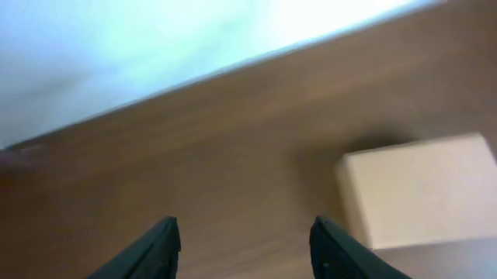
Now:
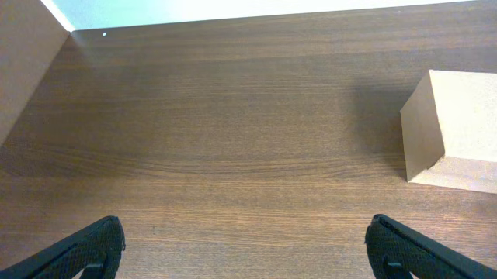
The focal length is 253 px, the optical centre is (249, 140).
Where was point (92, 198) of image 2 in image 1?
out of view
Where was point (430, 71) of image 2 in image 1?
[347, 158]
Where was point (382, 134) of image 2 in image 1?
[324, 198]
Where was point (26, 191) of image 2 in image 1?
out of view
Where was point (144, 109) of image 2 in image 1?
[108, 230]
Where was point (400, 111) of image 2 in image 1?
[334, 172]
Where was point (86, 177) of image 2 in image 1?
out of view
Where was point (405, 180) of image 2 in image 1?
hidden
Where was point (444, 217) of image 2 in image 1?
hidden
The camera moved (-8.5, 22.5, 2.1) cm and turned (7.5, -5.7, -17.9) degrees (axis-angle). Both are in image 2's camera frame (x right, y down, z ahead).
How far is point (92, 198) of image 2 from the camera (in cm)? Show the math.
Same point in image 1: out of view, so can't triangulate
Depth ≈ 41.6 cm
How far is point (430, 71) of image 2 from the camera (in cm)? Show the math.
Same point in image 1: (347, 158)
Lens distortion: small
Without the rotation = (347, 158) rotated by (-7.5, 5.7, 17.9) degrees = (363, 229)
Parallax in y = 229 − 71 = 158 px
Pixels from centre = 229 − 140 = 89 px
Depth = (focal length × move down − pixels from centre × move ahead) / parallax = (253 × 22.5 − 89 × 2.1) / 158 = (5692.5 − 186.9) / 158 = 5505.6 / 158 = 34.8 cm
